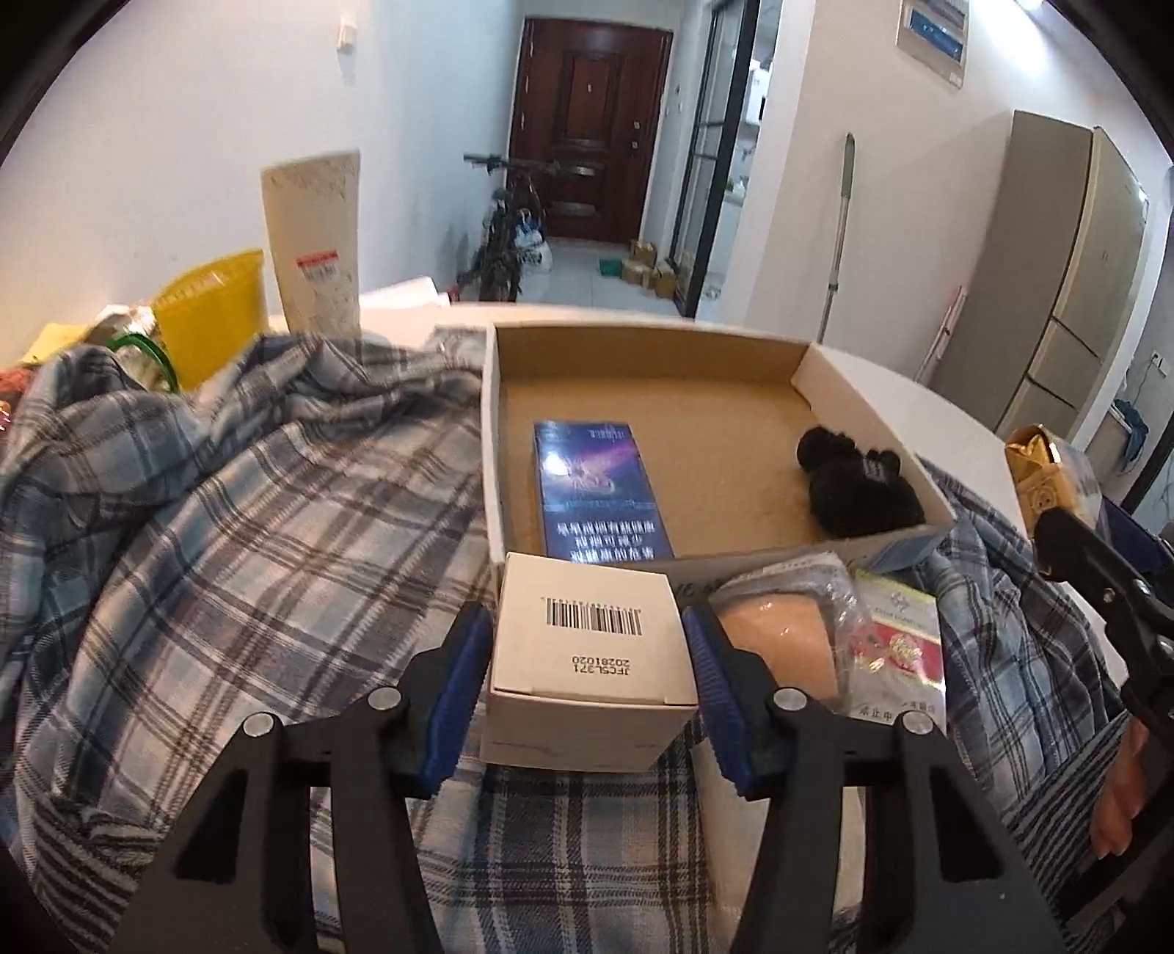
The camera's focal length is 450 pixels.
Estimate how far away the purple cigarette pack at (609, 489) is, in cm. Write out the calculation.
Real size ≈ 5.0 cm
Endpoints: (540, 496), (650, 485)
Size in pixels = √((650 − 540)² + (496 − 485)²) = 111 px
Depth = focal length × real size ÷ size in pixels = 450 × 5.0 ÷ 111 = 20.3 cm
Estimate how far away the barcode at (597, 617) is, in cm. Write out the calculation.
Real size ≈ 2.5 cm
Endpoints: (546, 611), (640, 623)
Size in pixels = √((640 − 546)² + (623 − 611)²) = 95 px
Depth = focal length × real size ÷ size in pixels = 450 × 2.5 ÷ 95 = 11.8 cm
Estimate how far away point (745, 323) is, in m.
1.410
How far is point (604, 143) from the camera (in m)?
2.966
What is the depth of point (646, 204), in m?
3.337
